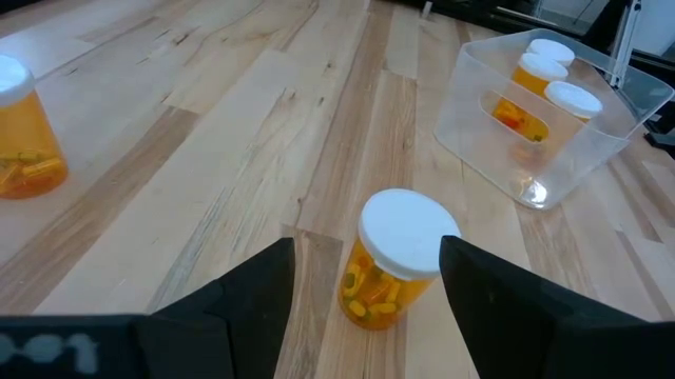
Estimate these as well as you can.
The gripper is, relative to the white cap @ 406,221 in this image, on the left.
The gripper is, relative to the pill bottle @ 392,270 in this image, on the left.
